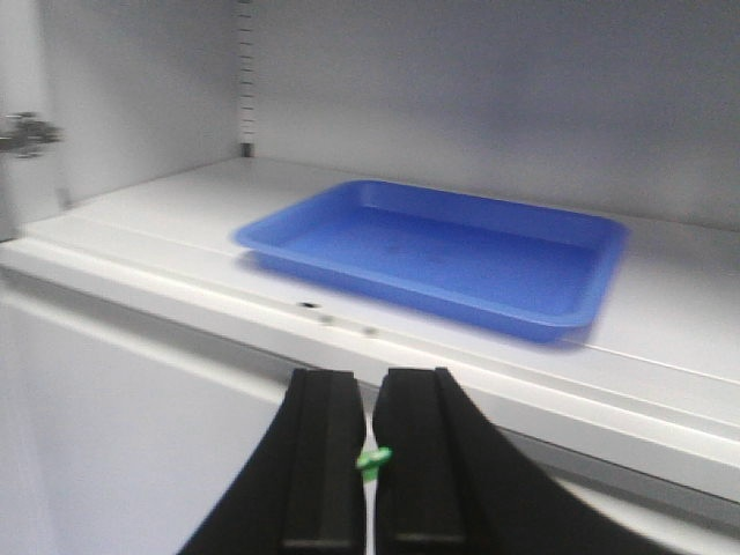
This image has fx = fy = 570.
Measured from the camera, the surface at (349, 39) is 81.7cm away.
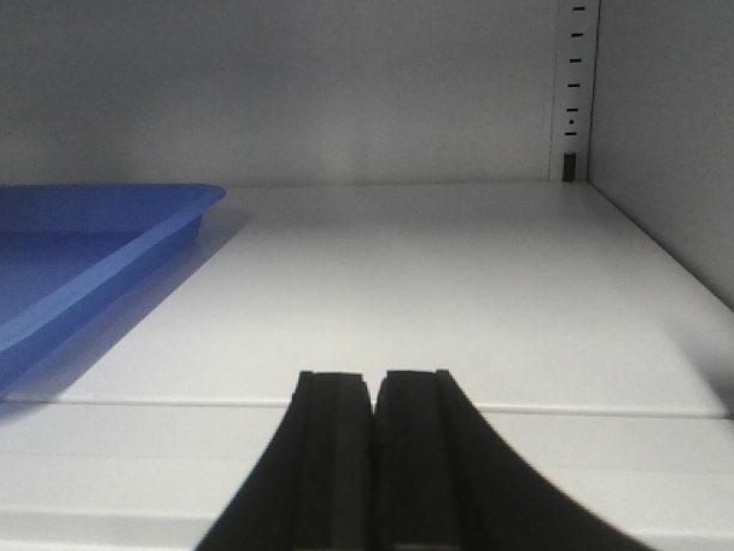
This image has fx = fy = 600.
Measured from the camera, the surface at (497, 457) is 8.9cm away.
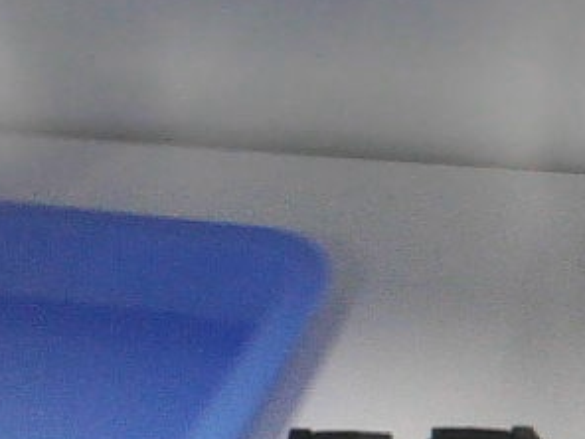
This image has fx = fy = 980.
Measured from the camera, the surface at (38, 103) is 58.1cm away.
